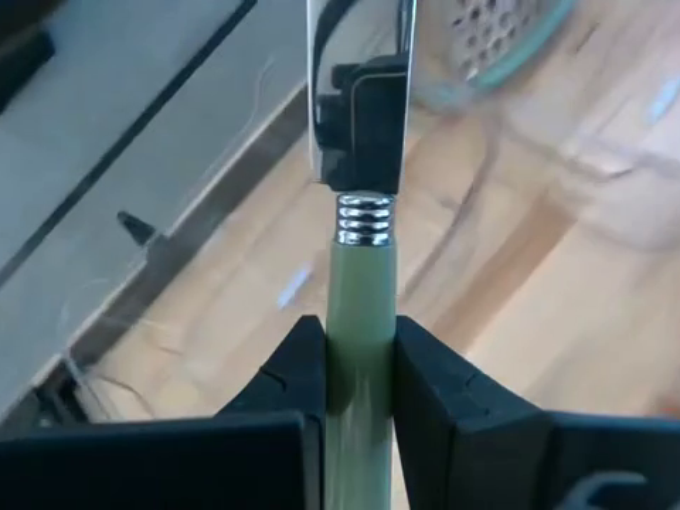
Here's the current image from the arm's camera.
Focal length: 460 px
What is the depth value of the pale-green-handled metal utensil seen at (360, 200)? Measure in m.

0.090 meters

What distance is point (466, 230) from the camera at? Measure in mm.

340 millimeters

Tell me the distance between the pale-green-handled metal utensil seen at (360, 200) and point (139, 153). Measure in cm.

176.0 centimeters

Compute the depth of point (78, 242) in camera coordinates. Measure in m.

1.592 meters

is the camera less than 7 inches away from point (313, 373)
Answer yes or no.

yes

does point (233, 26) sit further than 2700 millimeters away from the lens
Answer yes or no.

no

